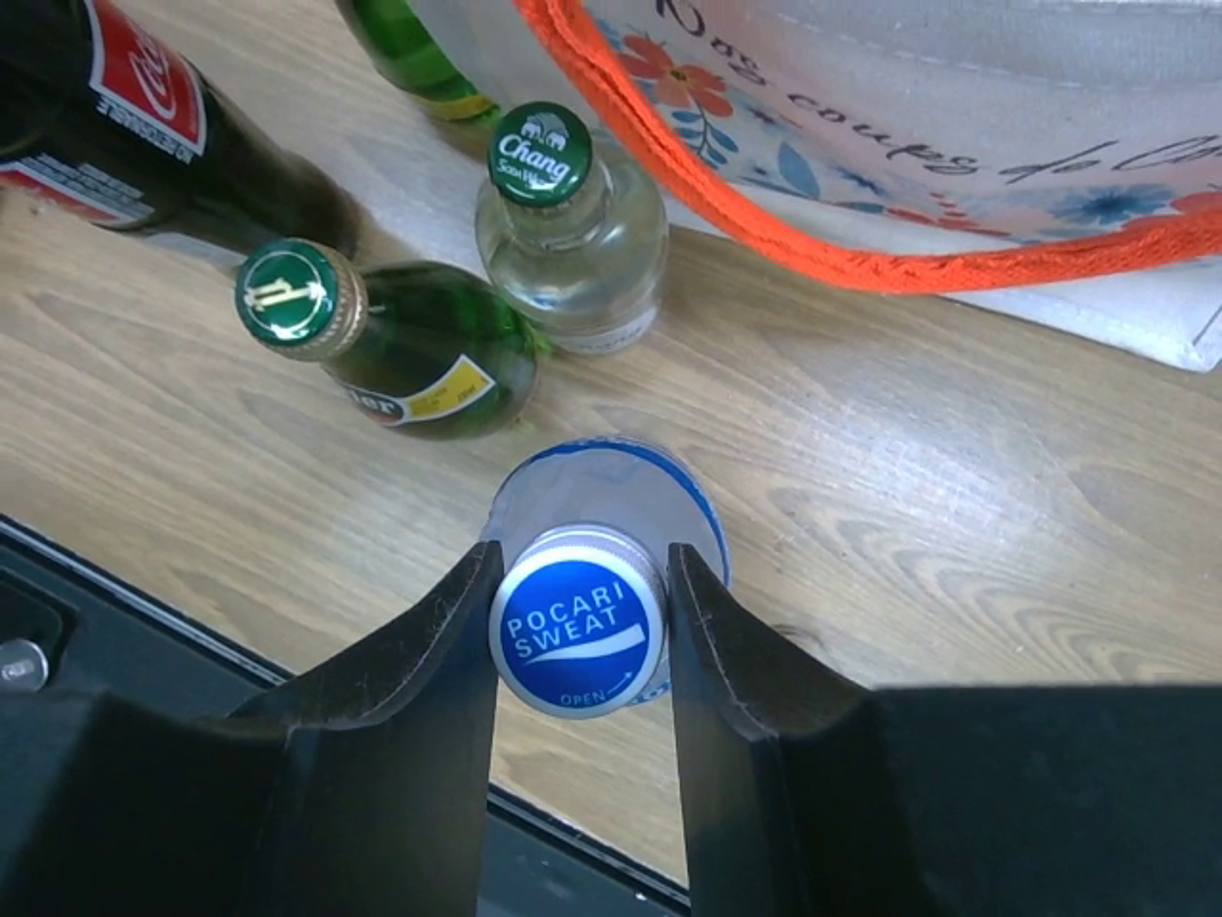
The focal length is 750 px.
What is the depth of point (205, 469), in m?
0.37
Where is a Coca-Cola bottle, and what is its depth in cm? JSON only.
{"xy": [117, 132], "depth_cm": 20.8}
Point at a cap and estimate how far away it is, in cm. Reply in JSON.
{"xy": [579, 606], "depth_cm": 12.5}
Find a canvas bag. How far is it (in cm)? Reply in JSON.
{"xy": [1051, 132], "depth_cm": 15.6}
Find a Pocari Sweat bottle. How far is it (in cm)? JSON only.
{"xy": [583, 562], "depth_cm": 12.5}
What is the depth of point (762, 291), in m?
0.35
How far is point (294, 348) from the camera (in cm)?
17.6
